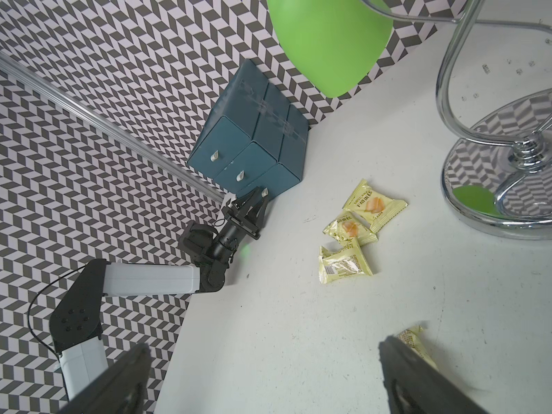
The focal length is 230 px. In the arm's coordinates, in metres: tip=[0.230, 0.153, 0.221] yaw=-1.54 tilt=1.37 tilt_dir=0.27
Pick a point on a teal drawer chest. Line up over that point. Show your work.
Teal drawer chest: pixel (248, 151)
Spot straight below the gripper: (450, 412)
Error right in the image ~ -0.119 m
Error up in the image ~ 0.414 m
Image right, in the arm's axes = (cos(yaw), sin(yaw)) = (cos(-1.54), sin(-1.54)) = (0.031, -1.000)
Image up, in the arm's axes = (-sin(yaw), cos(yaw)) = (1.000, 0.031)
Move = error right * image right + error up * image up = -0.119 * (0.031, -1.000) + 0.414 * (1.000, 0.031) = (0.410, 0.132) m
New position = tip + move = (0.230, 0.153) + (0.410, 0.132) = (0.640, 0.285) m
Distance to move = sqrt(0.410**2 + 0.132**2) = 0.431 m
Lined up to begin with (within 0.02 m)? 0.431 >= 0.02, so no
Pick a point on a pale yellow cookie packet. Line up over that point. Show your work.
Pale yellow cookie packet: pixel (345, 263)
Spot straight below the gripper: (450, 412)
Error right in the image ~ -0.040 m
Error up in the image ~ 0.154 m
Image right, in the arm's axes = (cos(yaw), sin(yaw)) = (cos(-1.54), sin(-1.54)) = (0.031, -1.000)
Image up, in the arm's axes = (-sin(yaw), cos(yaw)) = (1.000, 0.031)
Move = error right * image right + error up * image up = -0.040 * (0.031, -1.000) + 0.154 * (1.000, 0.031) = (0.153, 0.045) m
New position = tip + move = (0.230, 0.153) + (0.153, 0.045) = (0.383, 0.198) m
Distance to move = sqrt(0.153**2 + 0.045**2) = 0.159 m
Lined up to begin with (within 0.02 m)? 0.159 >= 0.02, so no
